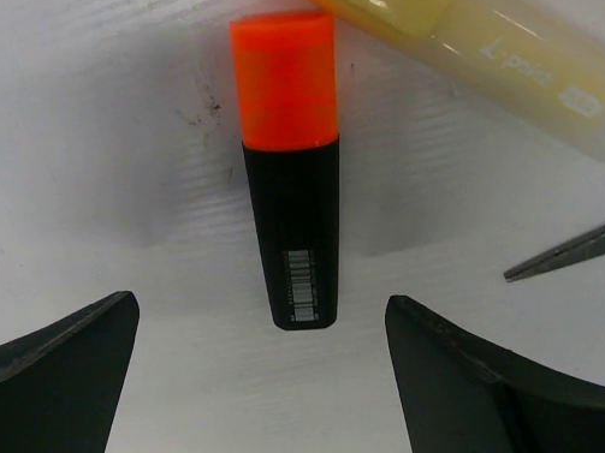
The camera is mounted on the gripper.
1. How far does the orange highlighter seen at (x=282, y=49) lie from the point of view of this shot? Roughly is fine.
approx. 4 inches
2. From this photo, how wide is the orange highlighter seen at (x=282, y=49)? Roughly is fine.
approx. 1 inch
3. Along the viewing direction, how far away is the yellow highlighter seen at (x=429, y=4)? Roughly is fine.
approx. 4 inches
